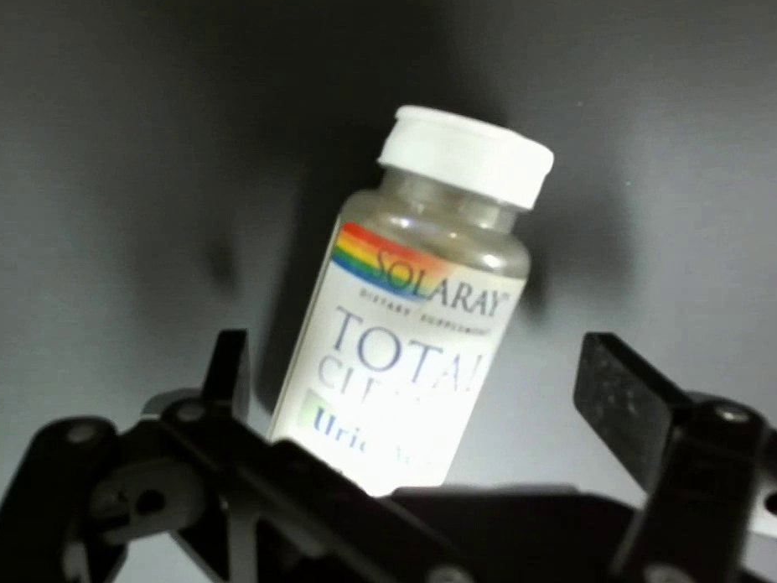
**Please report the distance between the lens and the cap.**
Approx. 14.8 cm.

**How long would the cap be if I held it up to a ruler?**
Approx. 4.0 cm.

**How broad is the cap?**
Approx. 1.6 cm.

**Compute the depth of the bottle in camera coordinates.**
Approx. 14.9 cm.

